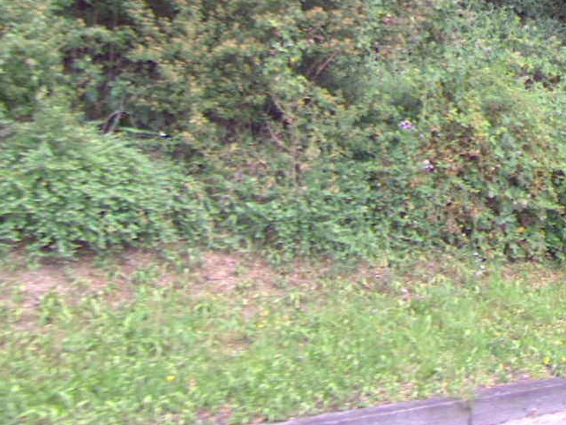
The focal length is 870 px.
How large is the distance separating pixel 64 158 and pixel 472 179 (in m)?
3.19

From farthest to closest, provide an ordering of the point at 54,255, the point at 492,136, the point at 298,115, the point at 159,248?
the point at 492,136, the point at 298,115, the point at 159,248, the point at 54,255

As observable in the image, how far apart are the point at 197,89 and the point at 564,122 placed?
3067 mm

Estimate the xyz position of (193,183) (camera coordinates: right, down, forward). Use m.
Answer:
(-0.63, -0.21, 6.26)

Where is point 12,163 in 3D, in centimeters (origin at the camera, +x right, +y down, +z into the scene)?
(-167, -30, 548)

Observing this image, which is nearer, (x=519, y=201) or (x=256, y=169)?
(x=256, y=169)

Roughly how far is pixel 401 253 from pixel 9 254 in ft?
9.09

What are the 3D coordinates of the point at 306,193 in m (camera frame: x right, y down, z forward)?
(0.18, -0.14, 6.39)

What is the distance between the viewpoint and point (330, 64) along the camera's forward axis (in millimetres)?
6998

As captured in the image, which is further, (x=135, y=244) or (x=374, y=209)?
(x=374, y=209)

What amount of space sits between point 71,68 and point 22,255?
1378 mm

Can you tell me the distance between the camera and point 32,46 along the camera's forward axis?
582 cm

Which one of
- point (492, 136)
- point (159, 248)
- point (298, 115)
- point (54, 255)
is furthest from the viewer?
point (492, 136)

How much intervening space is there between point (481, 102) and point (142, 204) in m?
3.15

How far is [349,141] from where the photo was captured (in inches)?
269

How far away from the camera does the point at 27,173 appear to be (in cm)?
555

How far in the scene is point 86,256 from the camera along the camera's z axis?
5.50 meters

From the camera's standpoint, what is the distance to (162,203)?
6031 millimetres

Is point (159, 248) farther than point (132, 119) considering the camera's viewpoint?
No

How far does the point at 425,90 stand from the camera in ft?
22.1

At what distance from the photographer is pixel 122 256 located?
550 cm

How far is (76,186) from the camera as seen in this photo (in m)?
5.57

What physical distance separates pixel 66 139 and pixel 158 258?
3.08 ft
